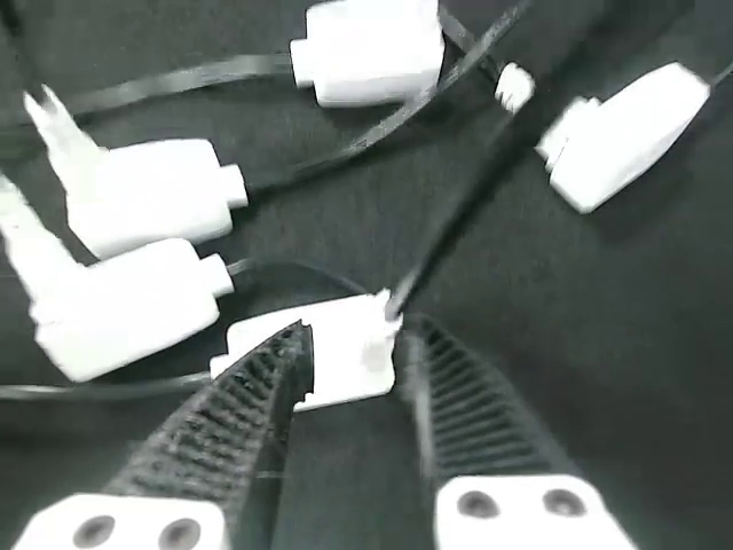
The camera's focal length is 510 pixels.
### Say the depth of point (700, 493).
A. 10.8 centimetres
B. 16.2 centimetres
B

### Now find how far point (659, 312) is from point (205, 21).
A. 29.8 centimetres
B. 20.4 centimetres
C. 43.7 centimetres
D. 63.9 centimetres
B

### Checking: how far is point (659, 312) from my camera right now?
A. 17.9 centimetres
B. 29.0 centimetres
C. 11.1 centimetres
A

